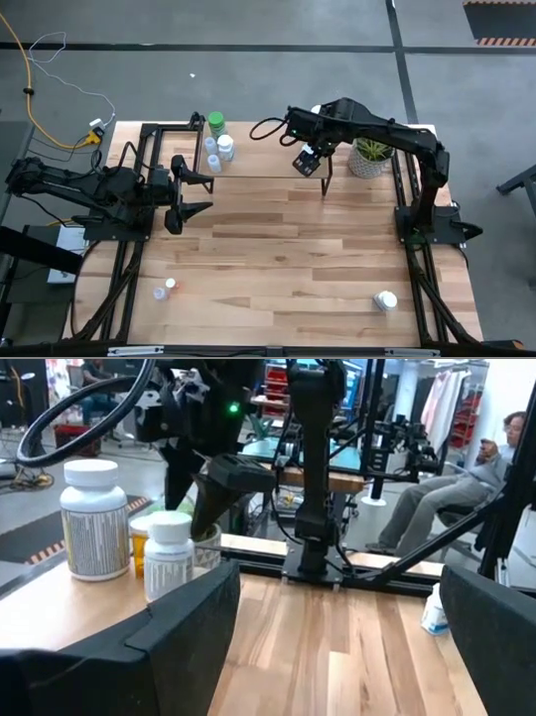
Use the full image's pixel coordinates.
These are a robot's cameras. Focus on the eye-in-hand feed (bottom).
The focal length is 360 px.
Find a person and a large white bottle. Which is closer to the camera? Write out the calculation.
Person: at (462, 500), depth ≈ 265.6 cm
Large white bottle: at (93, 517), depth ≈ 38.6 cm
Compare the depths: 38.6 < 265.6
Closer: large white bottle
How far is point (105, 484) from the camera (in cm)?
39.2
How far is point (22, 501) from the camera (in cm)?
321.6
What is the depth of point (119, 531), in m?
0.414
